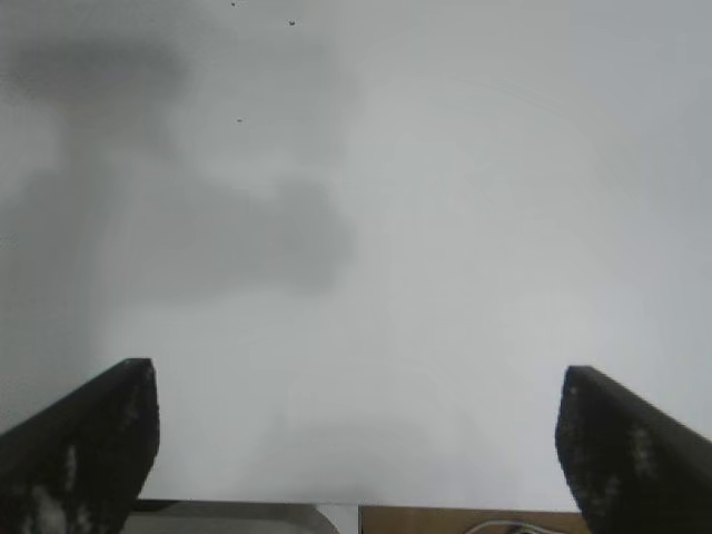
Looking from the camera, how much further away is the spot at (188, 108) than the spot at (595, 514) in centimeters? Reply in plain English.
The front-to-back separation from the spot at (595, 514) back to the spot at (188, 108) is 20.1 centimetres.

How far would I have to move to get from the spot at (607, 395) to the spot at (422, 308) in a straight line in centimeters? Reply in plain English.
The 3D distance between the spot at (607, 395) and the spot at (422, 308) comes to 19.2 centimetres.

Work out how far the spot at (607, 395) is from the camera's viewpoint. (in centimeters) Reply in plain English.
Relative to the camera, the spot at (607, 395) sits at a depth of 10.4 centimetres.

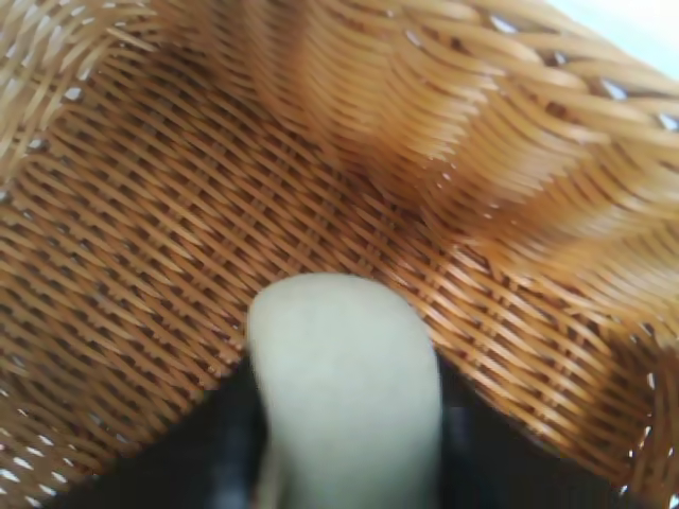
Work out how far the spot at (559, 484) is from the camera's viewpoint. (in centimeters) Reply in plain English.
Relative to the camera, the spot at (559, 484) sits at a depth of 7.9 centimetres.

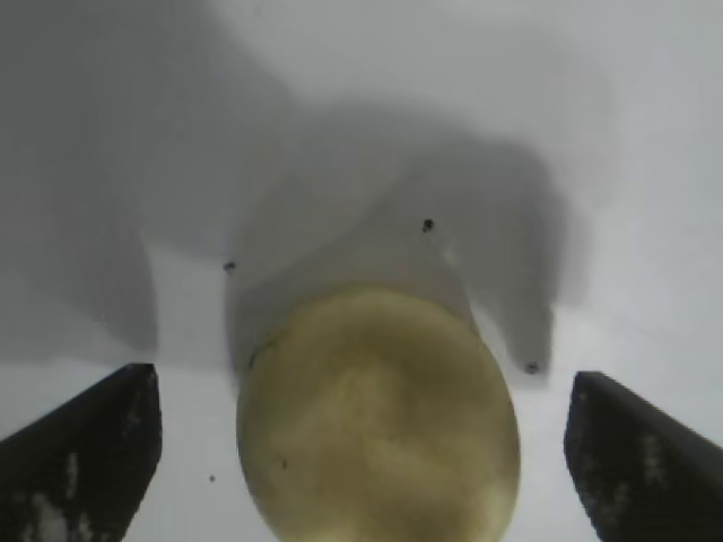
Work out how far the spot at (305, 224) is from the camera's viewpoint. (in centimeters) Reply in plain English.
Relative to the camera, the spot at (305, 224) sits at a depth of 12.1 centimetres.

